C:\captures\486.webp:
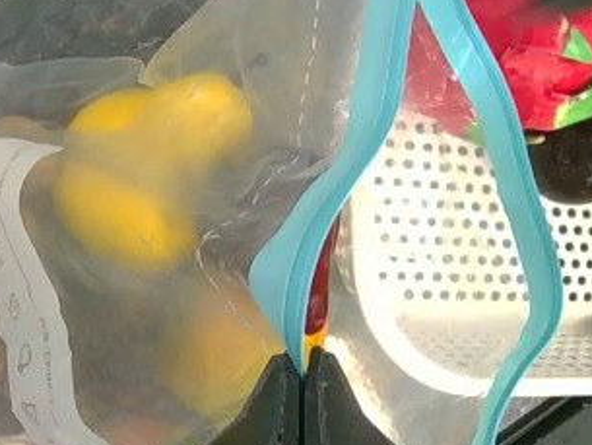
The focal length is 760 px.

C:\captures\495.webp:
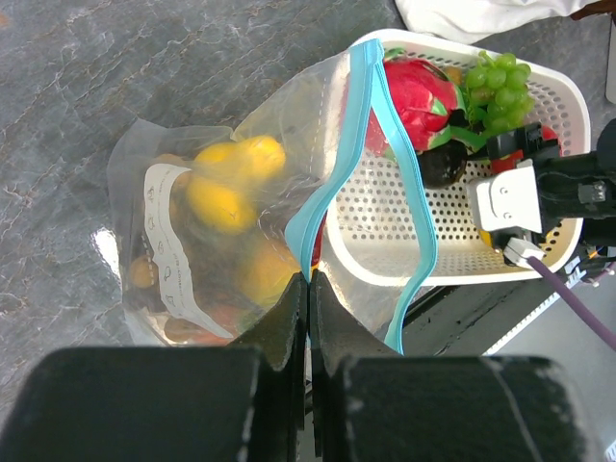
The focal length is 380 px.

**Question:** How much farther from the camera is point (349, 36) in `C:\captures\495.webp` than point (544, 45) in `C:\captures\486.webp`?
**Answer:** 2.7 inches.

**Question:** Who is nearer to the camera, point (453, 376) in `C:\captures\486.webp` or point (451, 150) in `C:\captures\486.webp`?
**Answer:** Point (453, 376) in `C:\captures\486.webp`.

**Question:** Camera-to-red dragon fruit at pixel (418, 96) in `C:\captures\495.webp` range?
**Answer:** 13.2 inches.

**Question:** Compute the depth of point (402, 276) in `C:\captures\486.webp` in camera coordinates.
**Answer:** 17.2 inches.

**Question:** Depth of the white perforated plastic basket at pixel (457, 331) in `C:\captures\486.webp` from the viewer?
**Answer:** 17.3 inches.

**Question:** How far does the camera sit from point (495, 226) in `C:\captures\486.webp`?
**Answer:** 18.3 inches.

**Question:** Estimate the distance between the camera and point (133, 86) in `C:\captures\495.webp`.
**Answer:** 13.5 inches.

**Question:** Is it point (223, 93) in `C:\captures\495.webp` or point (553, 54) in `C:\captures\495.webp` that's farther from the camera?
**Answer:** Point (553, 54) in `C:\captures\495.webp`.

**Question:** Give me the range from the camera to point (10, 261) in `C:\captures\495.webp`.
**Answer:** 12.5 inches.

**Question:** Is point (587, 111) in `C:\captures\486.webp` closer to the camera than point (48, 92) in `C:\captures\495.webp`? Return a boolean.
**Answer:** False

